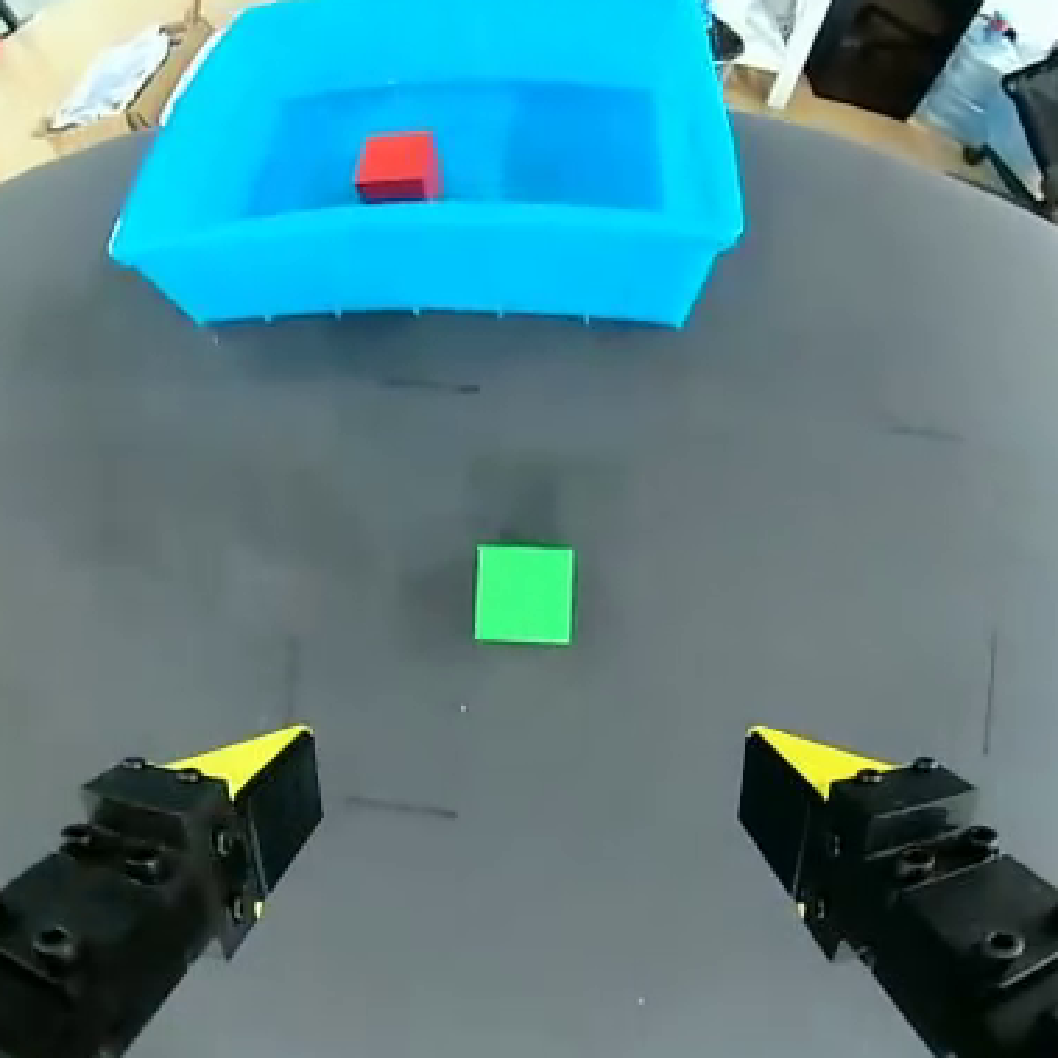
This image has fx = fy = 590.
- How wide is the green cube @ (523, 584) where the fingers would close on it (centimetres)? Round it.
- 3 centimetres
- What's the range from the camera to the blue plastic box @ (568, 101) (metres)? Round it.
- 0.24 metres
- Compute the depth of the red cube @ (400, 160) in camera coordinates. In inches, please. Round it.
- 8 inches
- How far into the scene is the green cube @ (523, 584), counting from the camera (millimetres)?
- 180 millimetres
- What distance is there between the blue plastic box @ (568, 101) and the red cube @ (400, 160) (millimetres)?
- 104 millimetres
